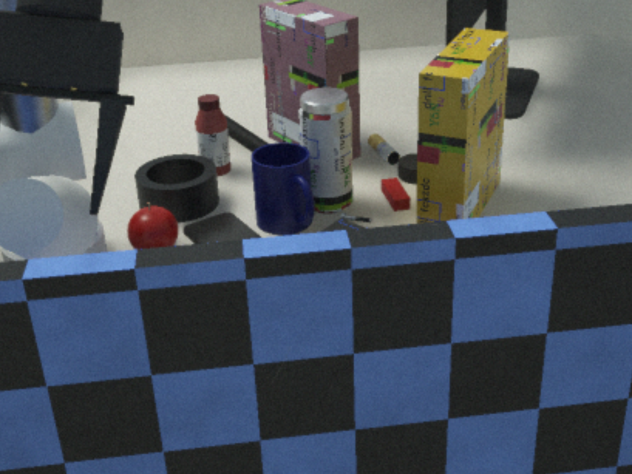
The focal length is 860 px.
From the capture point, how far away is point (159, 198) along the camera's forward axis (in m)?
1.08

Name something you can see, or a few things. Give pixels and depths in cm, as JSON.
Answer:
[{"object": "bottle", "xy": [212, 133], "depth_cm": 117.7}, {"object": "cup", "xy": [40, 216], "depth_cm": 56.3}, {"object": "box", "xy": [461, 125], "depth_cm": 94.9}]

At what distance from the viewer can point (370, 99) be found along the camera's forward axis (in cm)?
144.2

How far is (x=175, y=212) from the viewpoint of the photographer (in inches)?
43.03

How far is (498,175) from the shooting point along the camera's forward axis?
114.3 cm

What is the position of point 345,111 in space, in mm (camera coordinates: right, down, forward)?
(36, -153, 1047)

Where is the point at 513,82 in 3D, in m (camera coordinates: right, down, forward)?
(0.339, -0.265, 1.459)

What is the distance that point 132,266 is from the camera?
0.47m

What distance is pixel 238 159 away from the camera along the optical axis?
1257mm

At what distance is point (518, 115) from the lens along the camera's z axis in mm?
1345

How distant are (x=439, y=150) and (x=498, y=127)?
0.15 m

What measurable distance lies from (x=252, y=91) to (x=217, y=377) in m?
1.04

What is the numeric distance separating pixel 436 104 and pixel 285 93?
348 mm

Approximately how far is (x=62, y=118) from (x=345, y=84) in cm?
40.5

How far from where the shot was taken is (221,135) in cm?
118.5
